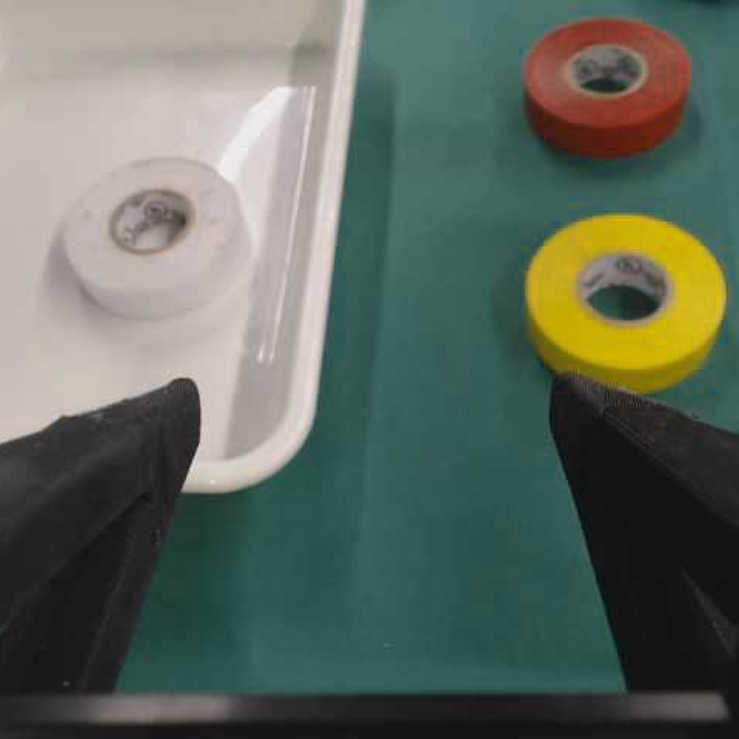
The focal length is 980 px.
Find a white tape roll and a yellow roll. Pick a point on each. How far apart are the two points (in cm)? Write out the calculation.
White tape roll: at (157, 247), depth: about 41.2 cm
Yellow roll: at (639, 253), depth: about 38.7 cm
Offset across the image: about 19.5 cm
Depth offset = 41.2 - 38.7 = 2.5 cm
Straight-line distance = sqrt(offset across the image^2 + depth offset^2) = sqrt(19.5^2 + 2.5^2) = 19.7 cm
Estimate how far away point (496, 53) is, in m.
0.49
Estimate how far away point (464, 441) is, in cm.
37.0
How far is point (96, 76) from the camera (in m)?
0.51
